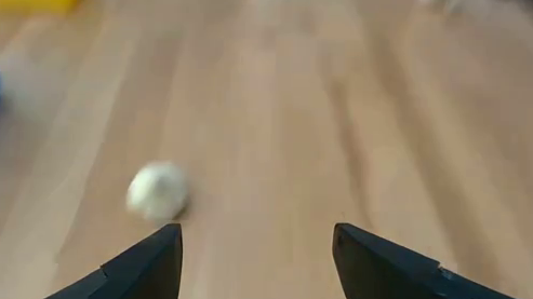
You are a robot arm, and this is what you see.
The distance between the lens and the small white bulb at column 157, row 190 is 0.22 m.
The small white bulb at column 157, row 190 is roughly 0.04 m across.
